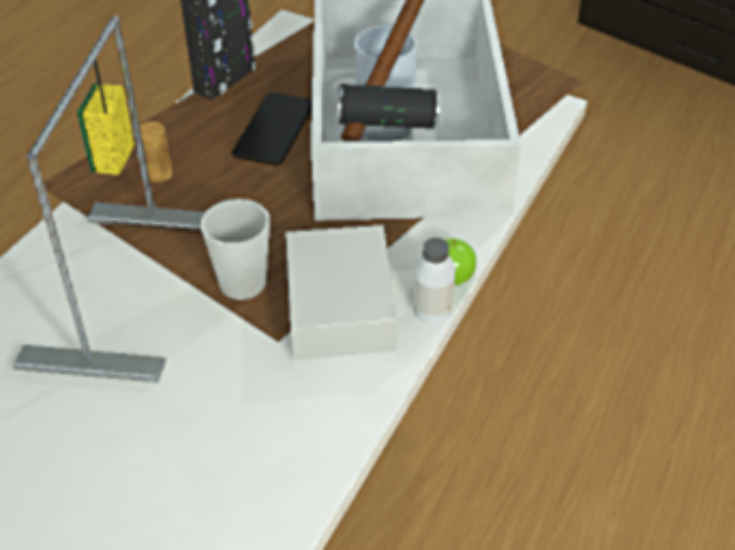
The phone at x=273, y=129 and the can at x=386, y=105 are 0.2 metres apart.
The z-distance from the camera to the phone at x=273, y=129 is 1.5 metres.
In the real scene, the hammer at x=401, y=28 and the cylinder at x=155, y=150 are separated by 0.4 metres, point to point.
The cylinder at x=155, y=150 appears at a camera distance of 1.4 metres.
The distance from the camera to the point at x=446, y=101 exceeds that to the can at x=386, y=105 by 0.2 metres.
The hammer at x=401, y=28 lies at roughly 1.4 metres from the camera.
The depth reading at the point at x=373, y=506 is 1.8 metres.
